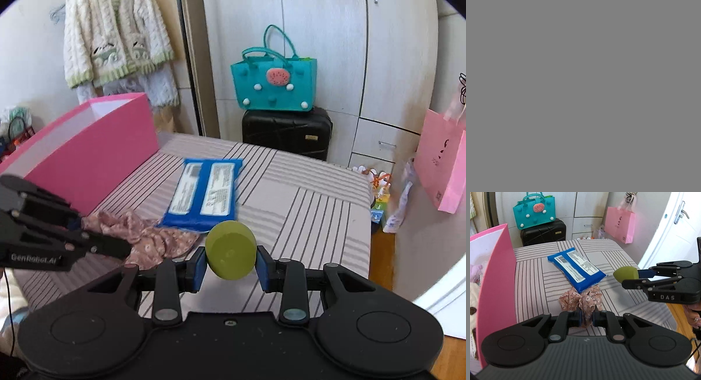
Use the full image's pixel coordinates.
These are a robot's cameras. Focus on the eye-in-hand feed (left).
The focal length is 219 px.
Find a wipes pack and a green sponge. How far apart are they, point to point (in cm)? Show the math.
Wipes pack: at (205, 194), depth ~ 25.5 cm
Green sponge: at (230, 253), depth ~ 13.6 cm
Gap across the image ~ 5.1 cm
Depth gap = 25.5 - 13.6 = 11.9 cm
Total distance = sqrt(gap across the image**2 + depth gap**2) = sqrt(5.1**2 + 11.9**2) = 12.9 cm
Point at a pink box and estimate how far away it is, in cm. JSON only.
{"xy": [96, 152], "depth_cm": 25.6}
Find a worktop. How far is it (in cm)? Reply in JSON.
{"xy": [306, 198], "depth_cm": 26.1}
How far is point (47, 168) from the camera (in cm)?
19.0
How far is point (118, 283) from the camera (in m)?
0.079
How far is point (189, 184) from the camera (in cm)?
26.7
